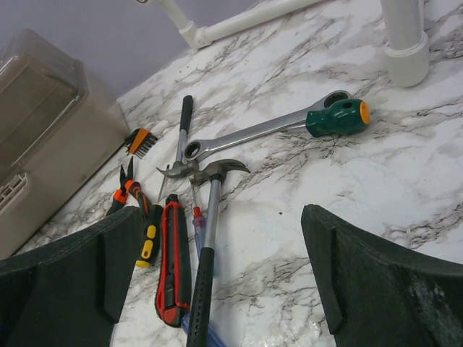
On which side, left or right, of the fingers is the hammer seen at (206, 246)?
[1] left
[2] right
[1] left

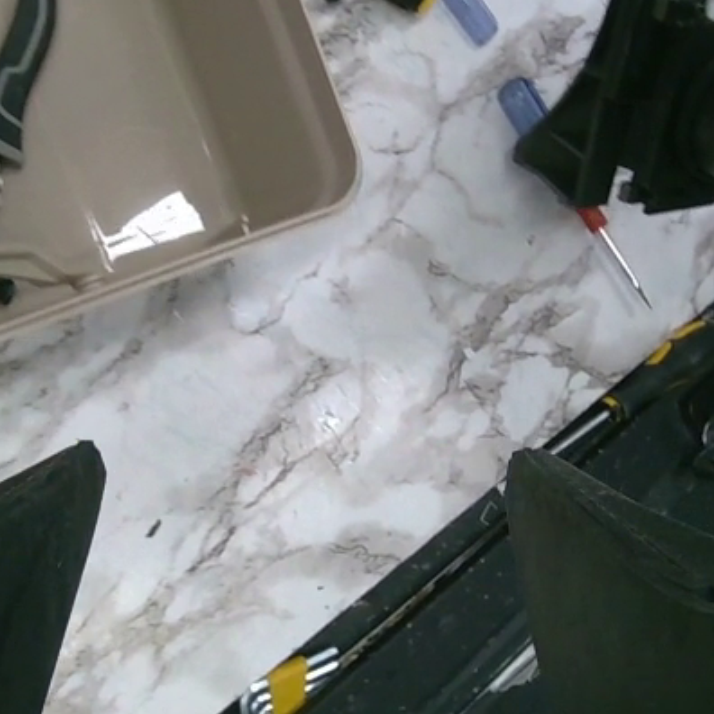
On which side, left or right, of the fingers is the black pliers seen at (9, 62)?
[1] left
[2] right
[1] left

